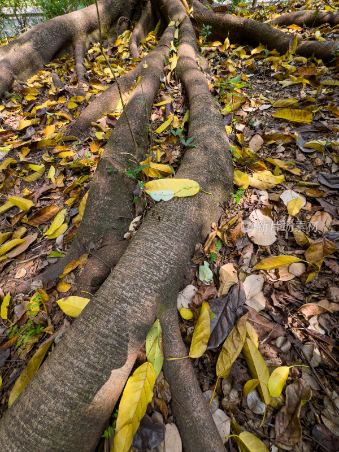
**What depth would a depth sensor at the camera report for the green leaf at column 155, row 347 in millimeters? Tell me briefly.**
Roughly 456 mm.

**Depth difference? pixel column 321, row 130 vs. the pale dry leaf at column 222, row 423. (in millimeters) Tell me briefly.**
By about 304 mm.

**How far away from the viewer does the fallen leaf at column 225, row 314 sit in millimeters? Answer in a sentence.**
I'd say 493 mm.

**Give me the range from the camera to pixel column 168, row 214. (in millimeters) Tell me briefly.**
Roughly 532 mm.

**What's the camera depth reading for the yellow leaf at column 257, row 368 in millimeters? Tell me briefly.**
Close to 435 mm.

